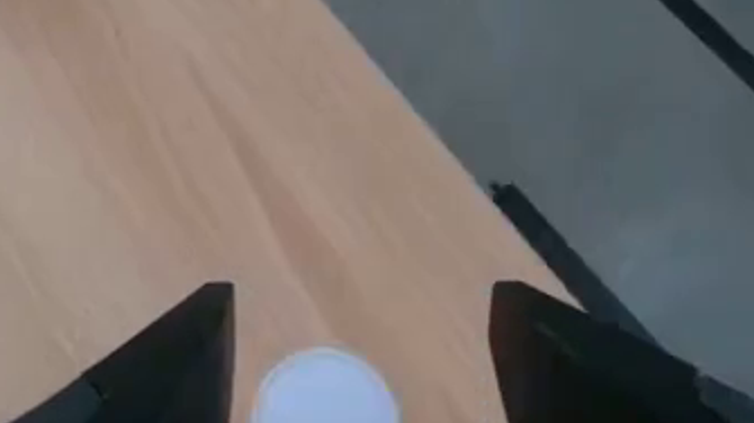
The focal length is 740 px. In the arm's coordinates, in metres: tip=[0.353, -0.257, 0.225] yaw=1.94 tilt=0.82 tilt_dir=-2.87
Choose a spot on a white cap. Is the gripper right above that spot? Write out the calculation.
White cap: pixel (327, 412)
Going straight down, the gripper lands at: (334, 365)
Offset right in the picture ≈ -0.001 m
Offset up in the picture ≈ -0.008 m
Picture right, in the arm's axes = (cos(yaw), sin(yaw)) = (cos(1.94), sin(1.94)) = (-0.361, 0.933)
Picture up, in the arm's axes = (-sin(yaw), cos(yaw)) = (-0.933, -0.361)
Move = offset right × picture right + offset up × picture up = -0.001 × (-0.361, 0.933) + (-0.008) × (-0.933, -0.361) = (0.008, 0.002) m
Target = tip + move = (0.353, -0.257) + (0.008, 0.002) = (0.361, -0.255) m
Distance to move = √(0.008² + 0.002²) = 0.008 m
Lined up (within 0.02 m)? 0.008 < 0.02, so yes
